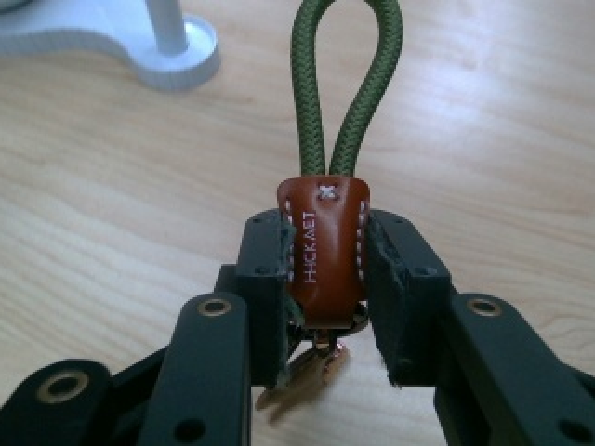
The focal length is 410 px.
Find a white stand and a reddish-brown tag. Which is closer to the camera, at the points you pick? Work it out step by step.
White stand: pixel (164, 41), depth: about 25.4 cm
Reddish-brown tag: pixel (322, 199), depth: about 9.6 cm
Depths: 9.6 < 25.4
Closer: reddish-brown tag
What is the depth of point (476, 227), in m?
0.22
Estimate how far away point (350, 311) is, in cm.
9.3
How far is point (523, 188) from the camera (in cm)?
23.7
